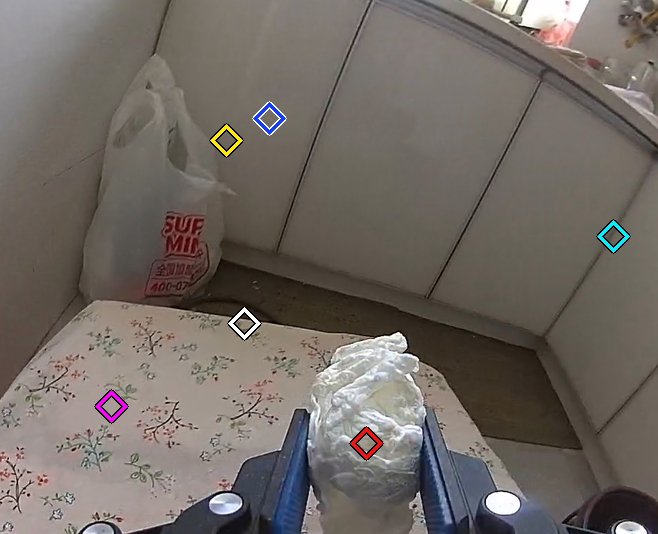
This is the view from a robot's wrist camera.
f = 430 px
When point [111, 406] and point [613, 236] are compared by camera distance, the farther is point [613, 236].
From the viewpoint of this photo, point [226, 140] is 34.7 inches away.
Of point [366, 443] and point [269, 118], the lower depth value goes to point [366, 443].
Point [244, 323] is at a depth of 19.9 inches.
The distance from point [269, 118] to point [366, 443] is 33.4 inches.
